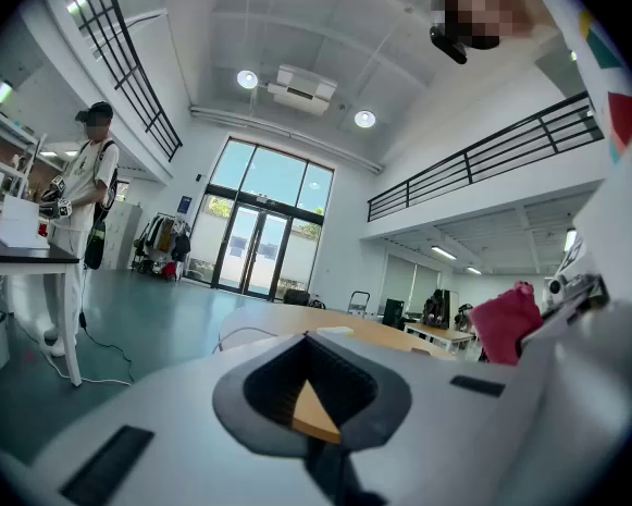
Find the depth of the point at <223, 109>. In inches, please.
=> 127.0
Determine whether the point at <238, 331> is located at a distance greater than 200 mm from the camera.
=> yes
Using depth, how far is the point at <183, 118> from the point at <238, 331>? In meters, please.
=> 5.391
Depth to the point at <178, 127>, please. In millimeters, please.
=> 2800
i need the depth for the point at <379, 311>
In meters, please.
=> 5.050
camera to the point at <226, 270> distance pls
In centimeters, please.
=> 390.0
